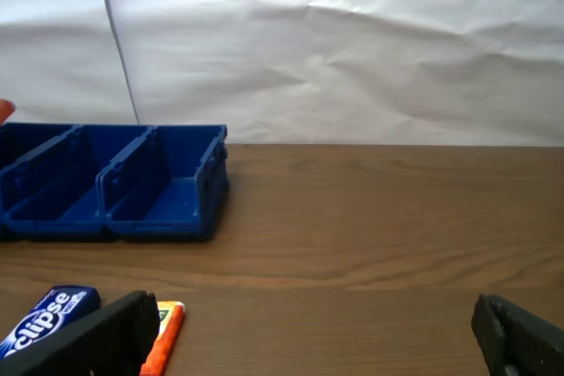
In the camera's view, which way, right or left, should the blue pack at 44,320 be pushed to move it toward the gripper?
Right
For someone standing in front of the camera and facing it, is the blue pack at 44,320 to their left or right?
Right
